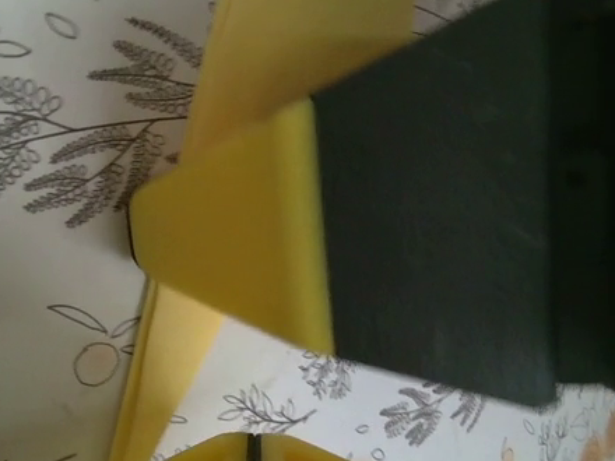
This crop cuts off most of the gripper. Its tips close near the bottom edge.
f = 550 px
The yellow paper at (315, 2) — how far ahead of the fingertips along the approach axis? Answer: 7.5 cm.
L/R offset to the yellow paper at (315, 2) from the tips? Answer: Right: 1.5 cm.
